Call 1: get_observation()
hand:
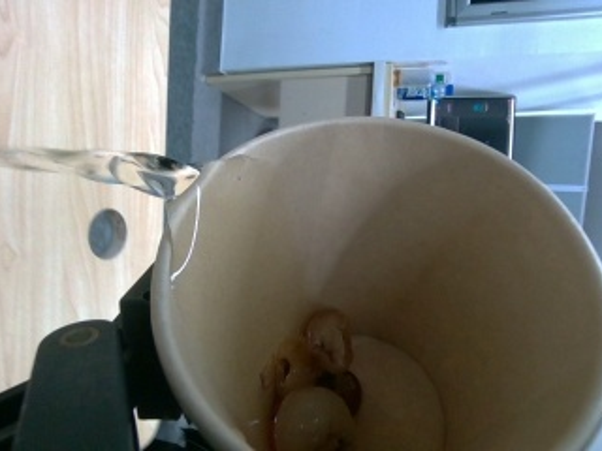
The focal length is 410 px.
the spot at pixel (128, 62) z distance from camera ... 16.4 in
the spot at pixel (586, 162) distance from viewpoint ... 73.4 in
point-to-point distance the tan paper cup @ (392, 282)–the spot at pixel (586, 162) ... 86.6 in
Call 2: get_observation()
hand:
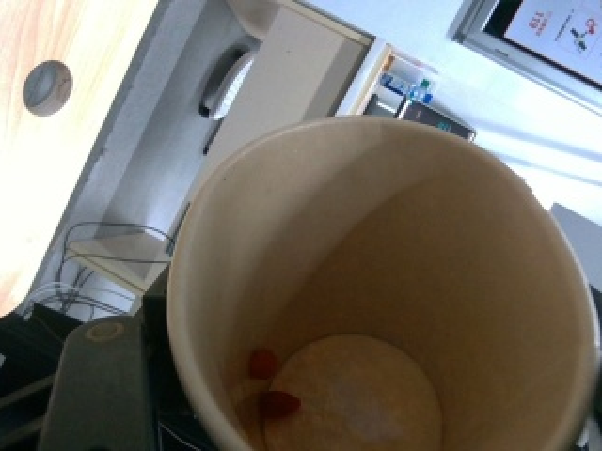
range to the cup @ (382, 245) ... 4.9 in
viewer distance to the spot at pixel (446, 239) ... 4.2 in
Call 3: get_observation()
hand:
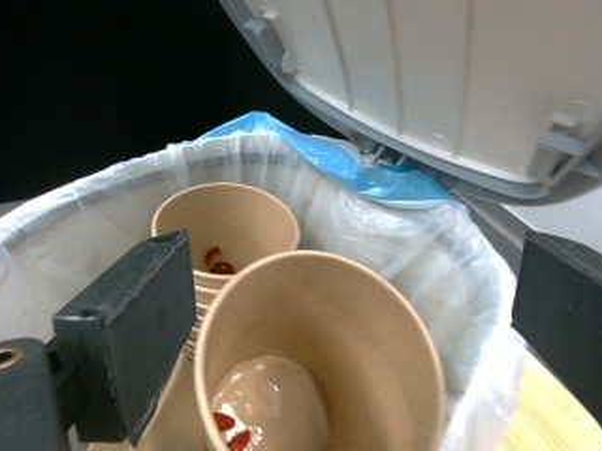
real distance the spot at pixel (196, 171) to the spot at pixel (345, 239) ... 3.7 in
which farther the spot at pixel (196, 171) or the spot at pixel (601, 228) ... The spot at pixel (601, 228)
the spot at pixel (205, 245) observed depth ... 10.0 in
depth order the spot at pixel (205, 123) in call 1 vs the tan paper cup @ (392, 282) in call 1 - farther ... The spot at pixel (205, 123) in call 1
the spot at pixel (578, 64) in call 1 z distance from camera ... 51.9 in
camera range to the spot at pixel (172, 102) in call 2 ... 67.7 in
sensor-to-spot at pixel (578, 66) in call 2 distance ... 50.4 in
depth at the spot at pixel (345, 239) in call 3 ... 9.6 in
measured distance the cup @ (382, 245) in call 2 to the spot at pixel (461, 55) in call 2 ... 56.8 in
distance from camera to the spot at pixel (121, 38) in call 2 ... 15.7 in
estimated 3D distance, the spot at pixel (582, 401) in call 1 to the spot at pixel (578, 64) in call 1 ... 64.7 in
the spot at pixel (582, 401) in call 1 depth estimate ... 2.3 in
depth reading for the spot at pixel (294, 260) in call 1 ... 4.7 in
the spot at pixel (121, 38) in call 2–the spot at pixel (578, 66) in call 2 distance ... 56.3 in
